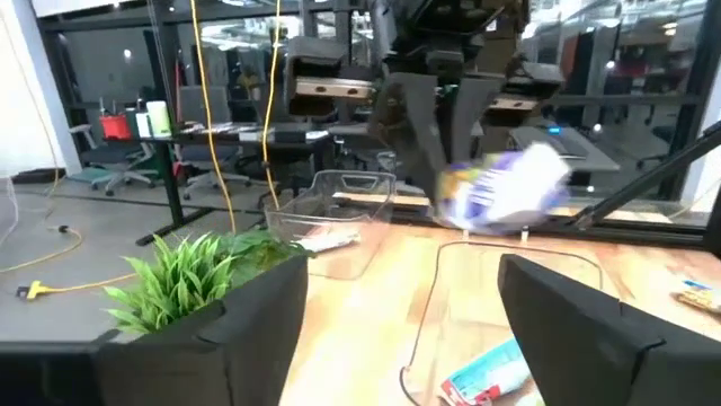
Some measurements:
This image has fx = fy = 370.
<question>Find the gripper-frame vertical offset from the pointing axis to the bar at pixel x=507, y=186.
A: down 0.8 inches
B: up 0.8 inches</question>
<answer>B: up 0.8 inches</answer>
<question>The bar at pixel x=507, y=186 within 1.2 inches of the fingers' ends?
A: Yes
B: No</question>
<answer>B: No</answer>
